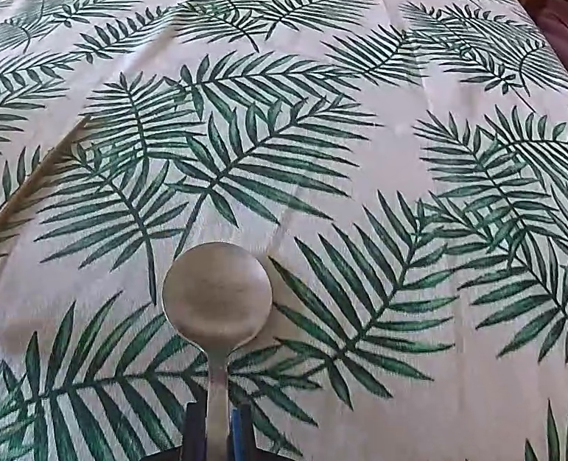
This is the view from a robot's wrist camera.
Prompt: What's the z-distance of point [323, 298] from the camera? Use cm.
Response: Approximately 18.3 centimeters.

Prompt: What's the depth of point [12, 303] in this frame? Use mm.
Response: Approximately 173 millimeters.

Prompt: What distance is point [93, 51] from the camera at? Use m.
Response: Approximately 0.319 meters.

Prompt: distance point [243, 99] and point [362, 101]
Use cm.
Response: Approximately 7.3 centimeters.

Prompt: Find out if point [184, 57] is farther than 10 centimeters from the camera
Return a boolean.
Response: True

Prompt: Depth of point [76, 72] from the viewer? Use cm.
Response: Approximately 29.9 centimeters.

